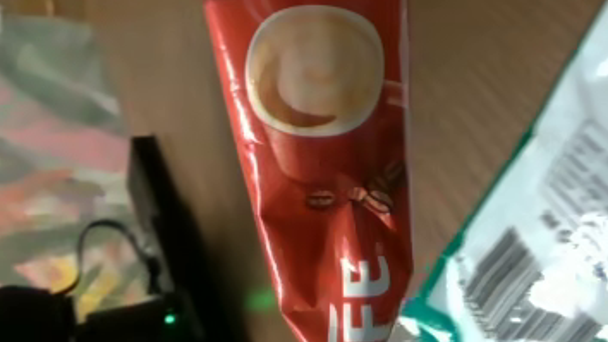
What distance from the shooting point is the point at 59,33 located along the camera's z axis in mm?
805

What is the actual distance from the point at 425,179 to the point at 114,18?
53.1 centimetres

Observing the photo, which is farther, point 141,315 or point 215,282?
point 215,282

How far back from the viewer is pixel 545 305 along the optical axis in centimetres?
14.1

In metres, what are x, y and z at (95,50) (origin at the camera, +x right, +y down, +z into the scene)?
(-0.302, -0.175, 0.840)

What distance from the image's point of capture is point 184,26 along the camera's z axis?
42.2cm

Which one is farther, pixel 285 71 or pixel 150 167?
pixel 150 167

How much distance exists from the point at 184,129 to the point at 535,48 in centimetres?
33.1

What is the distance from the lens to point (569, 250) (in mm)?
134

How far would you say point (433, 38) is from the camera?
0.190m

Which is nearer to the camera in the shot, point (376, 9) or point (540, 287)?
point (376, 9)

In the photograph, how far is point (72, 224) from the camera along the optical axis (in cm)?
106.3

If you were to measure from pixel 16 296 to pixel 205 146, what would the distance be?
0.152m

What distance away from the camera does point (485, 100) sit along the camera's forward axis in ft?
0.564

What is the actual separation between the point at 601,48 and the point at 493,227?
2.24 inches

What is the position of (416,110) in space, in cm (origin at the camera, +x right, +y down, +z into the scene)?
(4.1, -2.2, 20.1)

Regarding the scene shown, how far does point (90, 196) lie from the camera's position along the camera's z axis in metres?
1.035
